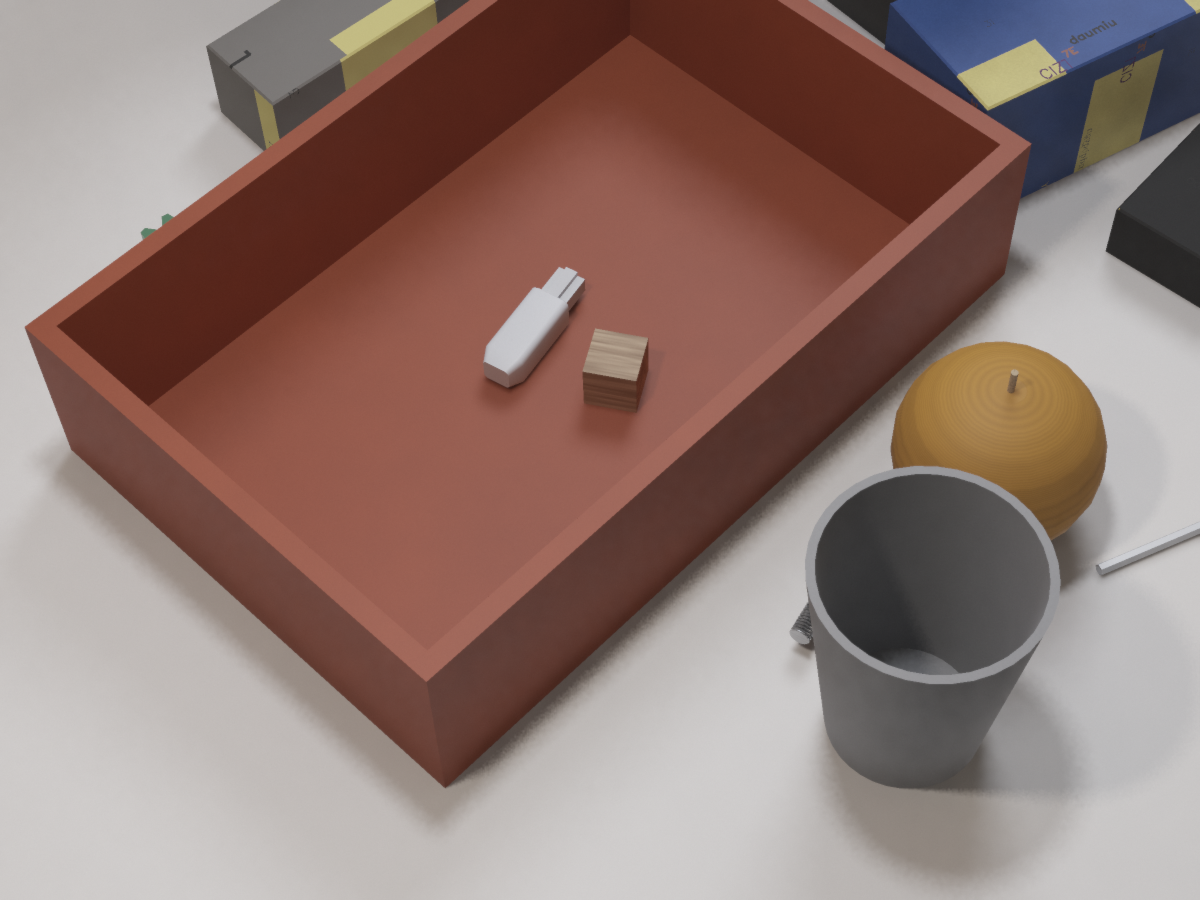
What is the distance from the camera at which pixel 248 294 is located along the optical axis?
0.845 meters

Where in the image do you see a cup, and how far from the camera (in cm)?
[924, 610], 75.7 cm

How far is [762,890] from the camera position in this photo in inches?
28.73

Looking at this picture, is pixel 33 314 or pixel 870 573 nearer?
pixel 870 573

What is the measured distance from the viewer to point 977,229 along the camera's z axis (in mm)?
818

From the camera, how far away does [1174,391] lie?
838 millimetres

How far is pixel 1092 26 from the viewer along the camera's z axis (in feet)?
2.794

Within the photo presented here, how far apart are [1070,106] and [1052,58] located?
0.079 ft

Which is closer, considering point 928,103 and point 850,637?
point 850,637

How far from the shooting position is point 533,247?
878 mm

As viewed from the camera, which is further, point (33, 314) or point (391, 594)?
point (33, 314)

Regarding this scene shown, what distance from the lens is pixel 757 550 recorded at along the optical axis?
2.632 ft

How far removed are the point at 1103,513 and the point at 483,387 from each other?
23.1cm

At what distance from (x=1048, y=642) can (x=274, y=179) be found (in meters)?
0.321

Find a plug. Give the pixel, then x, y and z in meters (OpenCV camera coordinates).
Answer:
[532,328], at (-0.025, -0.045, 0.838)

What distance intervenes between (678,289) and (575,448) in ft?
0.273

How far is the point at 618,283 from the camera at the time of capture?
86.8 centimetres

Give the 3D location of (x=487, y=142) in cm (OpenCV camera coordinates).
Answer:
(-4.5, -12.4, 90.8)

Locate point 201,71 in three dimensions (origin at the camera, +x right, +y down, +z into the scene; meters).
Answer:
(-0.166, -0.158, 0.939)
